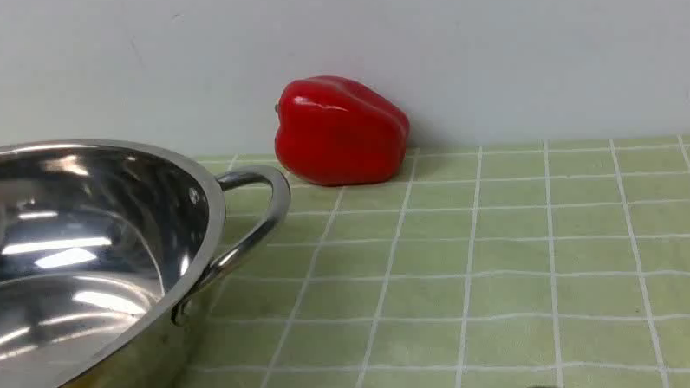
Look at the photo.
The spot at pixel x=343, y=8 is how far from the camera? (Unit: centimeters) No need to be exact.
54 cm
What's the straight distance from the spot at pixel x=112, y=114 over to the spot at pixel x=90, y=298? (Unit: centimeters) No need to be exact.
21 cm
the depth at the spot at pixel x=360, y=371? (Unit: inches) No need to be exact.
14 in
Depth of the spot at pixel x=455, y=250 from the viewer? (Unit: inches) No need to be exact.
17 in
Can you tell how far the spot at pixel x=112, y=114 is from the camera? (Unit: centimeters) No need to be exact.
63 cm
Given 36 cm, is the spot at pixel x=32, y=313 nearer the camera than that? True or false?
False
